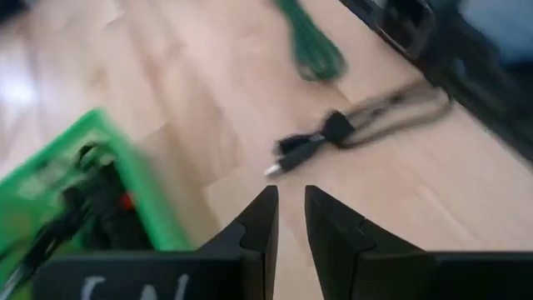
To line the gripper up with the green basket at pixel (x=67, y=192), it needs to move 16.1 centimetres left.
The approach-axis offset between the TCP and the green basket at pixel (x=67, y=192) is 8.1 centimetres.
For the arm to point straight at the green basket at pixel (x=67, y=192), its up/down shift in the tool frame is 4.1 centimetres down.
